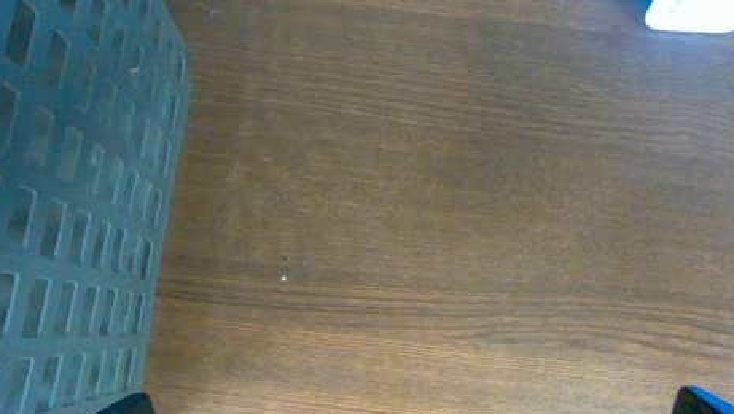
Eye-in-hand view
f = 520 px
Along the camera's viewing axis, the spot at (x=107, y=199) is 32 cm out.
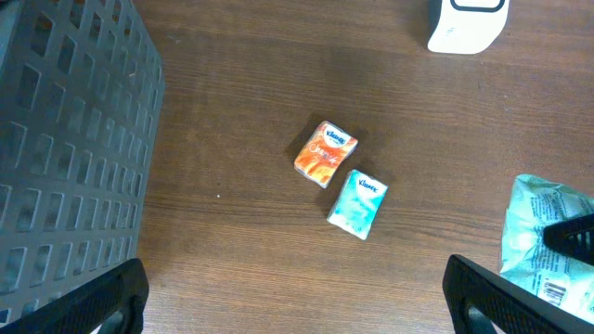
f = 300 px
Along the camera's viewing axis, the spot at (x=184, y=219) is 40 cm out.
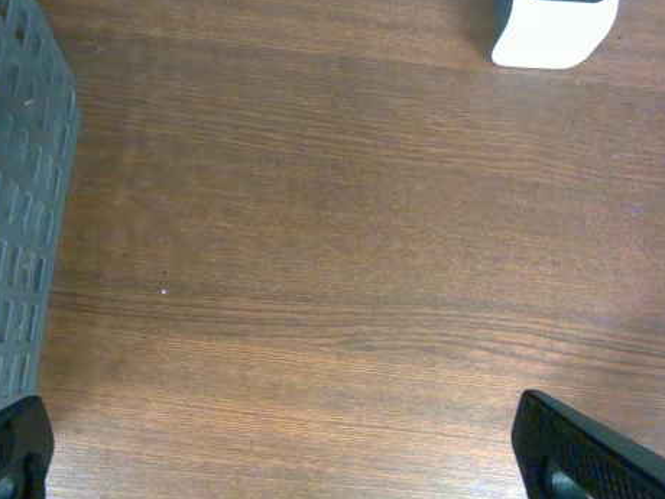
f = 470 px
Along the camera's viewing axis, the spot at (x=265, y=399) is 39 cm out.
